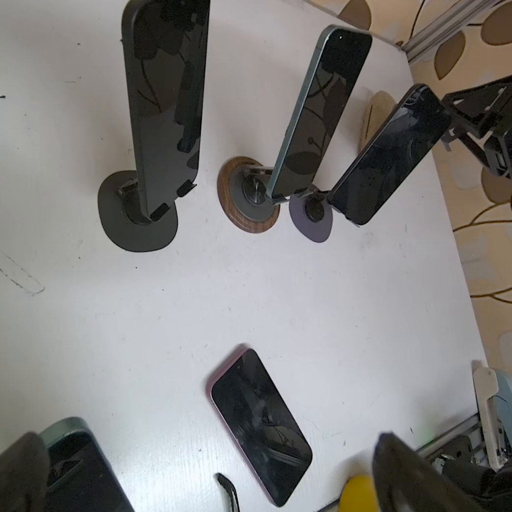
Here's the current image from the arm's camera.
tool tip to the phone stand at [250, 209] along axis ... 31.6 centimeters
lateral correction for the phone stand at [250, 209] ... right by 4.7 centimeters
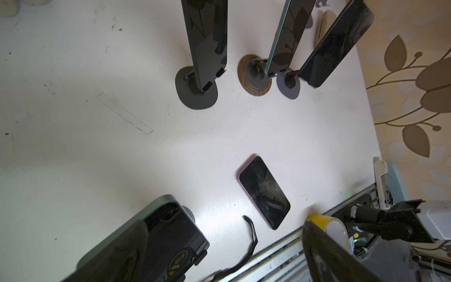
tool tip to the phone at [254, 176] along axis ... 19.5 centimeters
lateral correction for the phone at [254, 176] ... right by 6.2 centimeters
